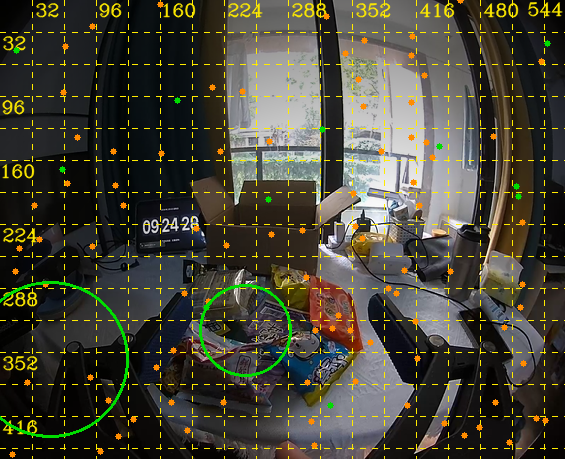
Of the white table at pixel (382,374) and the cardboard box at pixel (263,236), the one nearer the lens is the white table.
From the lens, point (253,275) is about 525 mm away.
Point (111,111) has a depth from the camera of 495 mm.
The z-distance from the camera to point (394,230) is 598 mm.
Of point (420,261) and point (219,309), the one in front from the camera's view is point (219,309).
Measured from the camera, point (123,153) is 594 mm away.
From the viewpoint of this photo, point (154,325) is 73 mm away.
